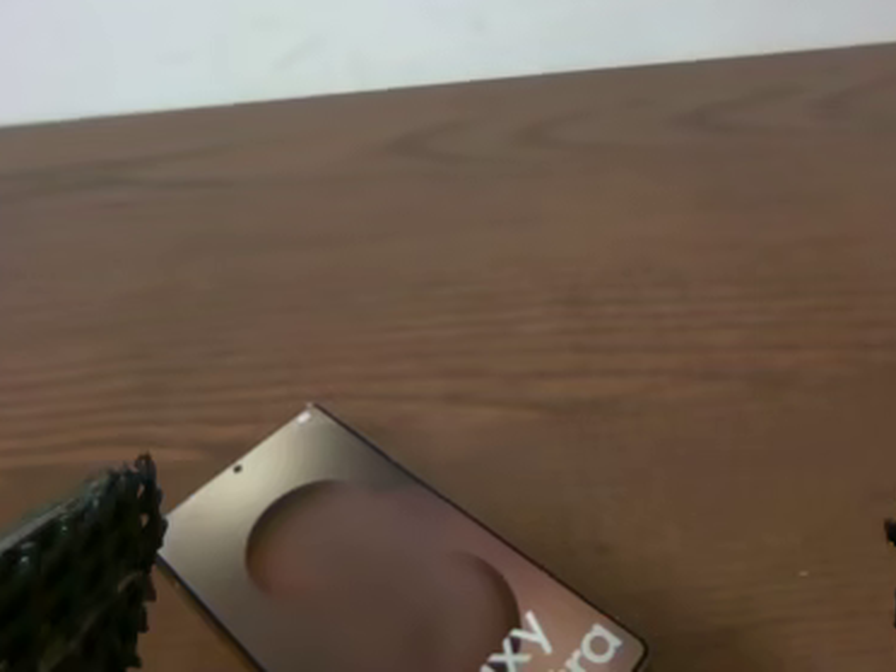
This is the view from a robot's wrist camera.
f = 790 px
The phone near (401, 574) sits 7.1 inches from the gripper's fingertips.
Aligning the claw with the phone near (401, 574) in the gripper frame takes 1.9 inches to the left and 5.4 inches down.
